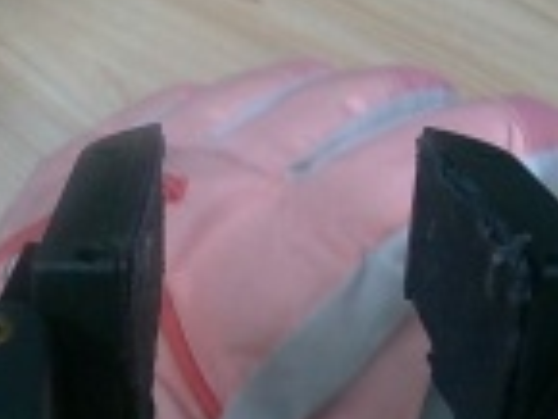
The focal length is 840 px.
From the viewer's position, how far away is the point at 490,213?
8.2cm

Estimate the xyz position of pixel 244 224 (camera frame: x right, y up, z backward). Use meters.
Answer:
(-0.006, -0.002, -0.140)

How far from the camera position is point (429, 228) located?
0.098 m

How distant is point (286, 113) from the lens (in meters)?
0.173

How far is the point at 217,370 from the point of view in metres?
0.119

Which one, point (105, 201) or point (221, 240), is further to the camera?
point (221, 240)

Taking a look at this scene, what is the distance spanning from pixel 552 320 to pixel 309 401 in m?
0.055

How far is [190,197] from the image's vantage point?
14.9 cm

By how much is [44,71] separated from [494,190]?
8.64 inches

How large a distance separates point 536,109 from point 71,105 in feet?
0.508

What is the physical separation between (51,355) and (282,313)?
0.057 meters

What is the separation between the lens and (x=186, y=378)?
4.74 inches

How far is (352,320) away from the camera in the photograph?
0.126m

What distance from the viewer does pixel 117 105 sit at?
27.0 centimetres

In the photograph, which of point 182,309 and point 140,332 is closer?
point 140,332

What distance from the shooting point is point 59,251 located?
72 mm

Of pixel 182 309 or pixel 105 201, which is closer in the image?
pixel 105 201

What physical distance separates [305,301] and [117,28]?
192 mm

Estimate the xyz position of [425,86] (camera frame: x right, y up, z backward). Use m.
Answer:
(0.031, 0.027, -0.181)

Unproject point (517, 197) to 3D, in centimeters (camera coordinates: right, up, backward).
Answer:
(2.4, 0.1, -8.6)
